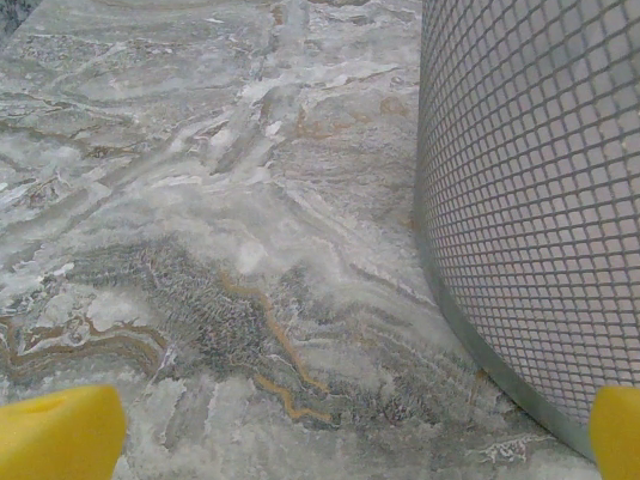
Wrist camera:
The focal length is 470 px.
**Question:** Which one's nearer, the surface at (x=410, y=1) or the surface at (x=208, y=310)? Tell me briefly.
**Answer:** The surface at (x=208, y=310), by the look of it.

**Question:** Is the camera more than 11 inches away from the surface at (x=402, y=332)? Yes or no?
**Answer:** no

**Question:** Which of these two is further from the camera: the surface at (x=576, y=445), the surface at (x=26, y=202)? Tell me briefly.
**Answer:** The surface at (x=26, y=202) is further.

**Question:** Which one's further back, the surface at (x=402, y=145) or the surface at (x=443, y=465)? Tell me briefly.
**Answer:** The surface at (x=402, y=145) is further away.

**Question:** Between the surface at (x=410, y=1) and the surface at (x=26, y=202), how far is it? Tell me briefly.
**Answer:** The distance is about 9.7 inches.

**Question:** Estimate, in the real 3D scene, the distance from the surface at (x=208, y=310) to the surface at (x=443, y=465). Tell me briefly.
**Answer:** About 3.7 inches, straight-line.

